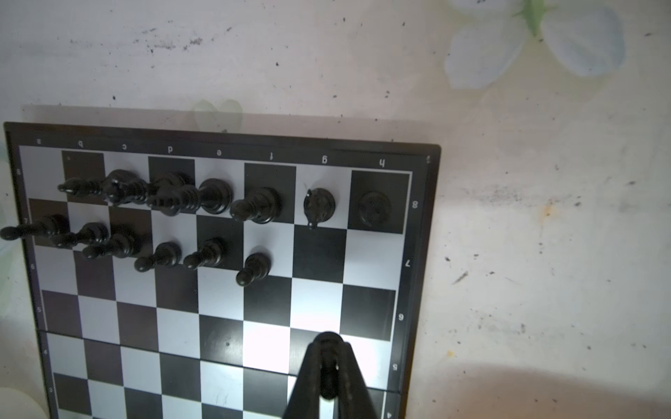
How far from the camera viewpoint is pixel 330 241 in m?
0.140

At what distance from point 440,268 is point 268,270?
10.9 cm

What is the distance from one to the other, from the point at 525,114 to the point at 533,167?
2.8 centimetres

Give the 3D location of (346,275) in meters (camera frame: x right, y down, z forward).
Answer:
(0.010, 0.031, 0.142)

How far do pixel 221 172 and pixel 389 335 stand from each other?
0.138 metres

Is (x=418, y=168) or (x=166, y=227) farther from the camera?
(x=166, y=227)

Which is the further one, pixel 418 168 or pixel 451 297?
pixel 451 297

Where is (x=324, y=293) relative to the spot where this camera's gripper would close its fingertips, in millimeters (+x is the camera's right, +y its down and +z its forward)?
(-2, -9, 51)

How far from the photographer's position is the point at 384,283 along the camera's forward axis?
0.459 feet

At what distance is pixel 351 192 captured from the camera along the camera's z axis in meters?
0.134

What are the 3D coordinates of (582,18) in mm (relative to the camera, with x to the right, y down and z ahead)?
(131, -98, 122)

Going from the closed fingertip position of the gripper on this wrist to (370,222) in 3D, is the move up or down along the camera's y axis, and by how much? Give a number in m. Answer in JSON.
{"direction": "up", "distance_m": 0.050}

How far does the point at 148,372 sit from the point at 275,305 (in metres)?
0.115

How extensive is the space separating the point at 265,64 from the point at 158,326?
0.180 m

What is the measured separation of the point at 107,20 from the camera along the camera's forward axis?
15.4cm

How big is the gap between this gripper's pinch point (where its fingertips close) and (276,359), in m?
0.080

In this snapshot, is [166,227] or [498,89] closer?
[498,89]

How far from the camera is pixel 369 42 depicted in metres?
0.136

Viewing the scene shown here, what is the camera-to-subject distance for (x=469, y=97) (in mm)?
134

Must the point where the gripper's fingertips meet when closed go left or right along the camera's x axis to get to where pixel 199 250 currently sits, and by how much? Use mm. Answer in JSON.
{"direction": "left", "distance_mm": 77}

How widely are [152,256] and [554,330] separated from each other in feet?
0.821

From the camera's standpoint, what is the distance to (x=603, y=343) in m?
0.145

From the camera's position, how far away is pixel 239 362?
6.33 inches

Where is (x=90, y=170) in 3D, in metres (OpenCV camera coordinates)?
(-0.155, -0.031, 0.153)

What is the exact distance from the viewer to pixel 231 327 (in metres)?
0.157
